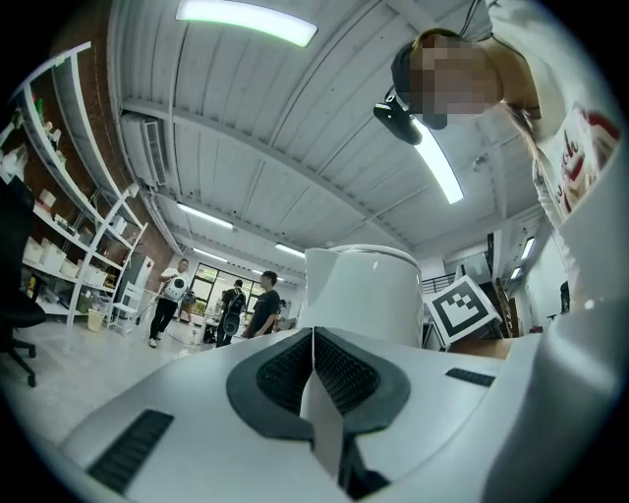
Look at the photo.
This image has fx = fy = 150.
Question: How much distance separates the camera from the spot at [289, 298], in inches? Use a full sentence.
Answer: The z-distance from the camera to the spot at [289, 298] is 226.0 in.

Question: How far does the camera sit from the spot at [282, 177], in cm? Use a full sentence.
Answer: From the viewpoint of this photo, the spot at [282, 177] is 212.2 cm away.

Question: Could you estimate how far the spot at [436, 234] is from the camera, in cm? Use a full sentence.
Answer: The range from the camera to the spot at [436, 234] is 265.5 cm.

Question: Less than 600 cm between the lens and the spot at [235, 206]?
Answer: Yes.

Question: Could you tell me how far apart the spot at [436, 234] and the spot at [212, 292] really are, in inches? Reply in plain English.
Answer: Straight-line distance, the spot at [436, 234] to the spot at [212, 292]: 289.9 in.

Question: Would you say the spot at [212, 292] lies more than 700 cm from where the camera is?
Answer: No.

